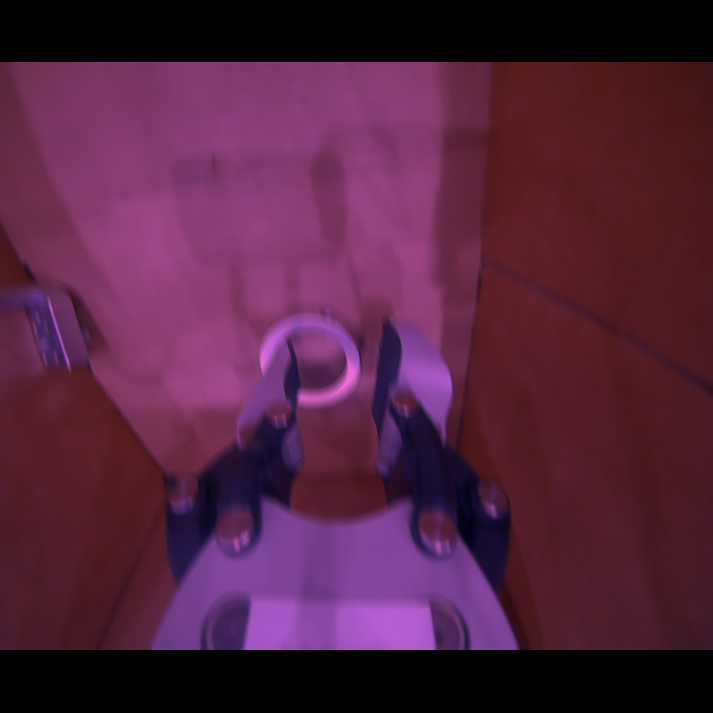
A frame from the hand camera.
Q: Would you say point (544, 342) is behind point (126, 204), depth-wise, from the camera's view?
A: no
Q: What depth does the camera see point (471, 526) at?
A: 6.4 centimetres
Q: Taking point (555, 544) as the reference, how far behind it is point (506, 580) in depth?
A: 3.9 centimetres
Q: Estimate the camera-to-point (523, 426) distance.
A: 10.1 centimetres
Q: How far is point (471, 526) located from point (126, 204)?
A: 16.6 centimetres
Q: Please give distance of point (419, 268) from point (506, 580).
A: 16.2 centimetres
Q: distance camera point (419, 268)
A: 11.9 centimetres
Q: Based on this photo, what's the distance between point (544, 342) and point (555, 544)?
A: 7.2 centimetres
